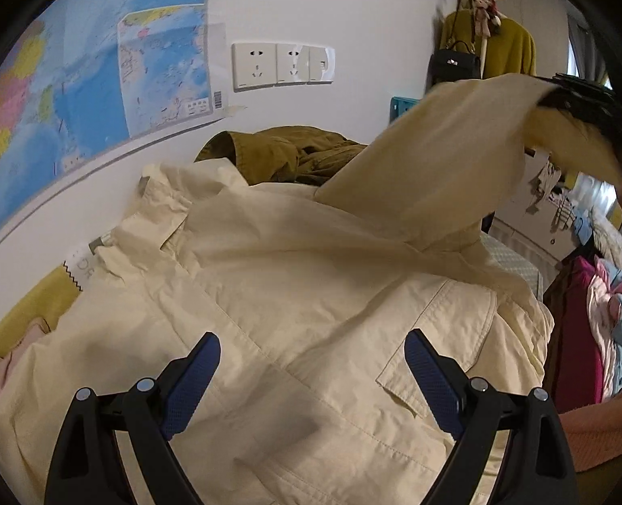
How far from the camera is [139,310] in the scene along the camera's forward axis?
20.8 cm

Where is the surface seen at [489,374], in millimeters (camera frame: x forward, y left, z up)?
(156, -159, -107)

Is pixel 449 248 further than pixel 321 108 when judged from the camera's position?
No

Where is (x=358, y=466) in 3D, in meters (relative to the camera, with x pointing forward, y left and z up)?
(0.121, -0.033, -0.148)

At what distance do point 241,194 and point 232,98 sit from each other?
0.710ft

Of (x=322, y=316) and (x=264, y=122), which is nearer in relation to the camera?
(x=322, y=316)

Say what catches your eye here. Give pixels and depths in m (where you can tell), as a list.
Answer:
- olive garment [286,154]: 0.292 m
- sleeve [444,150]
- large cream jacket [294,311]: 0.208 m
- map [89,93]

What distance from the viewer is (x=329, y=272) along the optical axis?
23.4 centimetres

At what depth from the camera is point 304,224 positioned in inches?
9.22

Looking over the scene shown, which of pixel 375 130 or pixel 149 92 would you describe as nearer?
pixel 149 92

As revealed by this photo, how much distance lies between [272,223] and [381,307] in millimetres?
126

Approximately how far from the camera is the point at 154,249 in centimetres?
22.3

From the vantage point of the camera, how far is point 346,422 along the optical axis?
141mm

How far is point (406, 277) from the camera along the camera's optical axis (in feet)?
0.758

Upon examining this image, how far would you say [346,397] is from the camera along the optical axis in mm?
152

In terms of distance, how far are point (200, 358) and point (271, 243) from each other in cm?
15.9

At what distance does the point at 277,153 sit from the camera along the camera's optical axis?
277 millimetres

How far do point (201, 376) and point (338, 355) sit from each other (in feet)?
0.379
